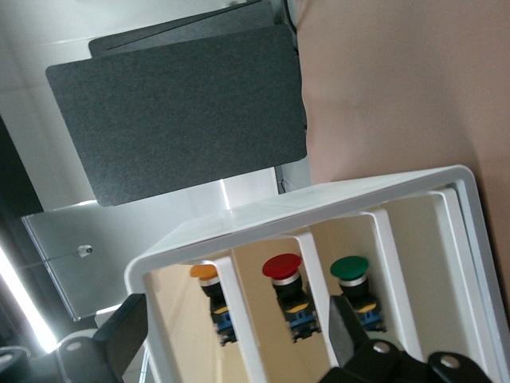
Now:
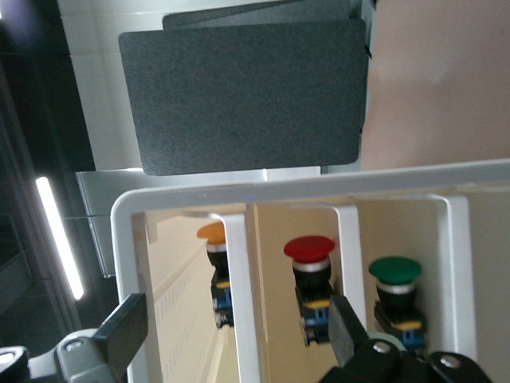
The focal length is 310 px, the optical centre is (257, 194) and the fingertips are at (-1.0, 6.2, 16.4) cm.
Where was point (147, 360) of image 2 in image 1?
[174, 381]
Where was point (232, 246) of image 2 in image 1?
[225, 281]
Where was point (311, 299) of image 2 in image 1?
[291, 306]
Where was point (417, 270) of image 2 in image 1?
[366, 264]
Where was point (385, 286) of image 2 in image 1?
[345, 282]
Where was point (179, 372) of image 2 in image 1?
out of view
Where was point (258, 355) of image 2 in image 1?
[260, 359]
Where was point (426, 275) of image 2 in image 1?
[372, 267]
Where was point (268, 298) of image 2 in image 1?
[255, 309]
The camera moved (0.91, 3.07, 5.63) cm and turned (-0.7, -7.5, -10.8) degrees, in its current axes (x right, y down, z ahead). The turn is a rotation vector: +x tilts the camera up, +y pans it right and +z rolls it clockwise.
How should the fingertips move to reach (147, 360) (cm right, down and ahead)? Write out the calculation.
Same point in image 1: (174, 381)
Lens distortion: small
Corrected for the turn = (174, 381) rotated by (0.7, 7.5, 10.8) degrees = (185, 356)
Shift in x = 185 − 147 = 38 px
Pixels from centre = 185 − 257 = -72 px
Depth = (focal length × move right − pixels from centre × move ahead) ÷ shift = (310 × 0.91 − (-72) × 5.63) ÷ 38 = (282.1 − (-405.36)) ÷ 38 = 687.46 ÷ 38 = 18.1 cm
Right of the camera = (x − centre x) × depth ÷ focal length = (147 − 257) × 18.1 ÷ 310 = -6.4 cm
Down from the camera = (y − centre y) × depth ÷ focal length = (360 − 194) × 18.1 ÷ 310 = 9.7 cm
From the fingertips = (right, down, depth) − fingertips = (-6.4, 9.7, 18.1) − (-1.0, 6.2, 16.4) = (-5.4, 3.5, 1.7) cm
Is that point where the fingertips would close? no
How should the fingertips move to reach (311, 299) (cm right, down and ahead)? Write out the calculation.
Same point in image 1: (291, 306)
Lens distortion: small
Corrected for the turn = (291, 306) rotated by (0.7, 7.5, 10.8) degrees = (311, 312)
Shift in y = 312 − 299 = 13 px
Pixels from centre = 312 − 194 = 118 px
Depth = (focal length × move down − pixels from centre × move ahead) ÷ shift = (310 × 3.07 − 118 × 5.63) ÷ 13 = (951.7 − 664.34) ÷ 13 = 287.36 ÷ 13 = 22.1 cm
Right of the camera = (x − centre x) × depth ÷ focal length = (311 − 257) × 22.1 ÷ 310 = 3.8 cm
Down from the camera = (y − centre y) × depth ÷ focal length = (299 − 194) × 22.1 ÷ 310 = 7.5 cm
From the fingertips = (right, down, depth) − fingertips = (3.8, 7.5, 22.1) − (-1.0, 6.2, 16.4) = (4.8, 1.3, 5.7) cm
Is that point where the fingertips would close? no
